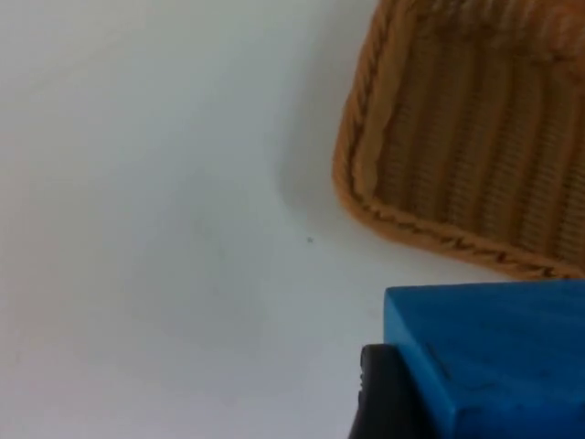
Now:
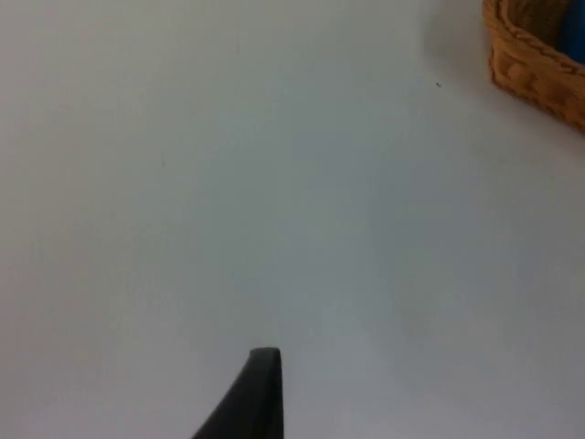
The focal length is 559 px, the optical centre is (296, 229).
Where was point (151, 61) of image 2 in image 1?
out of view
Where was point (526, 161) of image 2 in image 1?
hidden
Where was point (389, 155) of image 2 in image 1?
[263, 350]
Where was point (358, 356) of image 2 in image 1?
out of view
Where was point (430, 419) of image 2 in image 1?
out of view
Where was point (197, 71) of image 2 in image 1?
[2, 308]
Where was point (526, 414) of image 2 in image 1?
out of view
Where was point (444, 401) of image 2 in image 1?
out of view
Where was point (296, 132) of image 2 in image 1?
[144, 354]
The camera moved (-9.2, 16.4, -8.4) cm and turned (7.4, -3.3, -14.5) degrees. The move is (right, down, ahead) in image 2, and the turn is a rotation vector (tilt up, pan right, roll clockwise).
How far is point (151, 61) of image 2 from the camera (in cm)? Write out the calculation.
In image 1: out of view, so can't triangulate
Estimated depth ≈ 41.8 cm
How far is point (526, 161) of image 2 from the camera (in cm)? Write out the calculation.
In image 1: hidden, so can't triangulate
Estimated depth ≈ 41.6 cm
